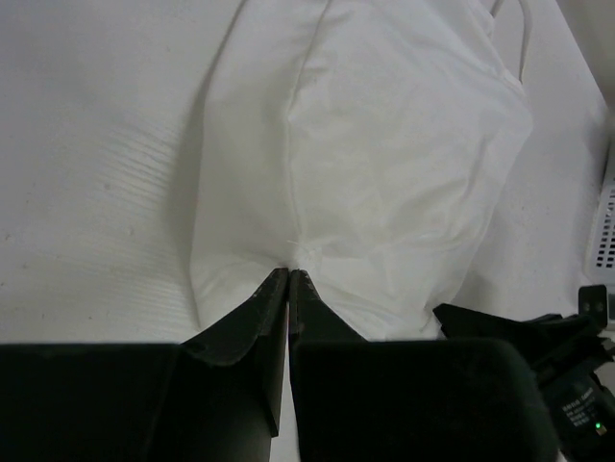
Is the fabric at (384, 144) or pixel (68, 105) the nearer one? Format: JSON
Answer:
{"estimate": "pixel (68, 105)"}
Is pixel (585, 295) or pixel (501, 311) the nearer one? Format: JSON
Answer:
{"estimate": "pixel (585, 295)"}
Is pixel (276, 63) or pixel (84, 295) the nearer one? Format: JSON
Answer:
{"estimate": "pixel (84, 295)"}
